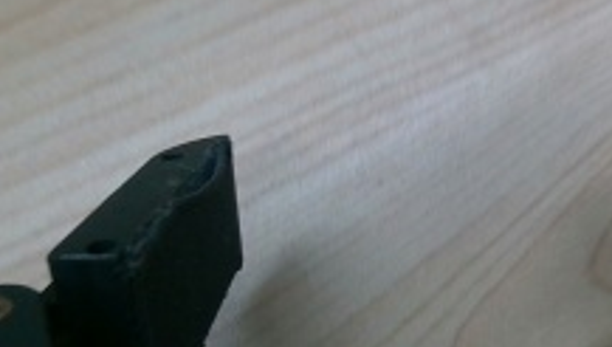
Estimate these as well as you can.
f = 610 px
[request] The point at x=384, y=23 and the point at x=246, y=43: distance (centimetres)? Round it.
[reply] About 3 cm.
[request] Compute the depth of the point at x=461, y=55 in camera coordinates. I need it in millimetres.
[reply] About 121 mm.
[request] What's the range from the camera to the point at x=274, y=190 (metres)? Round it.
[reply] About 0.12 m.
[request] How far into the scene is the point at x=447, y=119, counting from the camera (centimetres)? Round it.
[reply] About 12 cm.
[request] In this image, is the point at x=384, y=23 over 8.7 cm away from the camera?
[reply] Yes.
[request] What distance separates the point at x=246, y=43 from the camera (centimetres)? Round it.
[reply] About 13 cm.
